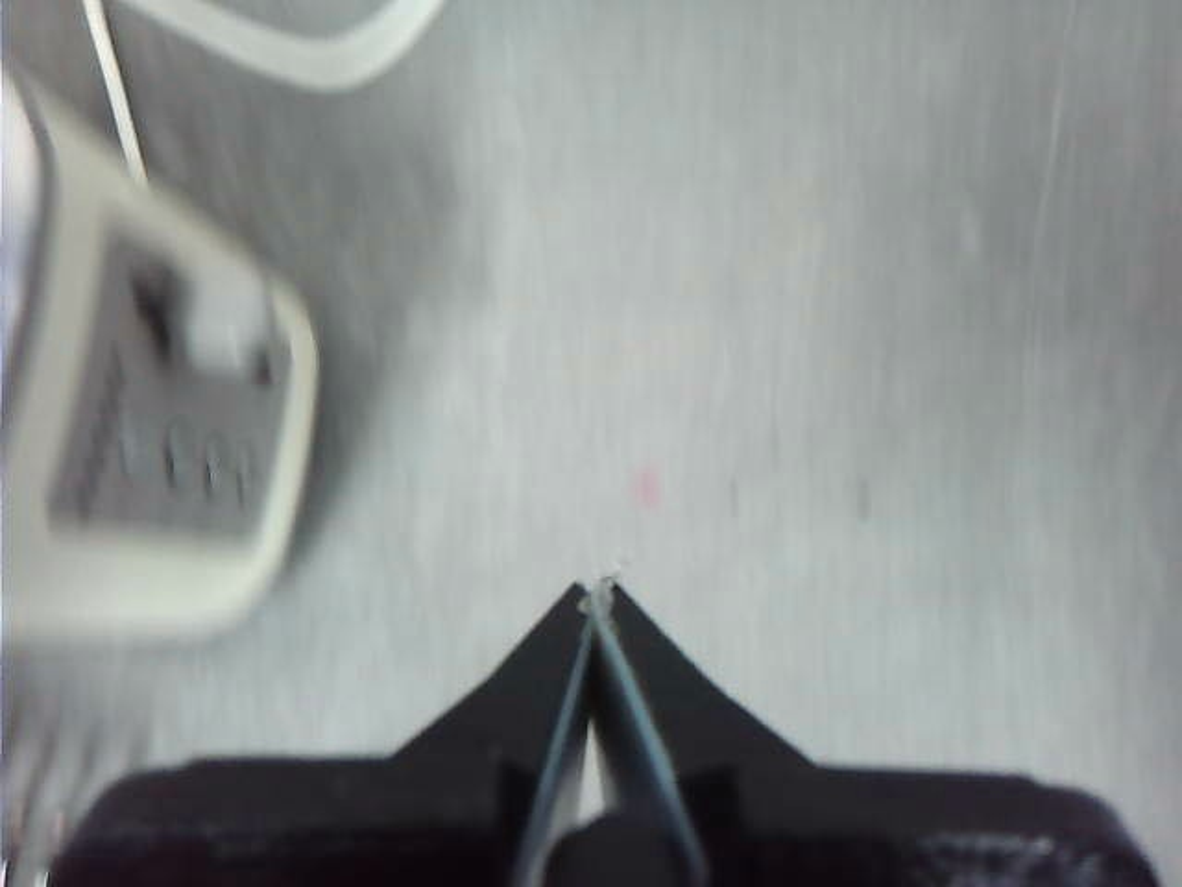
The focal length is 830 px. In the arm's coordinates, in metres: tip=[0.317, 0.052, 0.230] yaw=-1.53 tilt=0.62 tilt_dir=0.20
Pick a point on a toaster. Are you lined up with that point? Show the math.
Toaster: at (157, 388)
Spot straight below the gripper: (660, 630)
Gap right in the image ~ -0.141 m
Gap up in the image ~ 0.066 m
Image right, in the arm's axes = (cos(yaw), sin(yaw)) = (cos(-1.53), sin(-1.53)) = (0.041, -0.999)
Image up, in the arm's axes = (-sin(yaw), cos(yaw)) = (0.999, 0.041)
Move = gap right * image right + gap up * image up = -0.141 * (0.041, -0.999) + 0.066 * (0.999, 0.041) = (0.060, 0.144) m
New position = tip + move = (0.317, 0.052) + (0.060, 0.144) = (0.377, 0.196) m
Distance to move = sqrt(0.060**2 + 0.144**2) = 0.156 m
Lined up (within 0.02 m)? 0.156 >= 0.02, so no
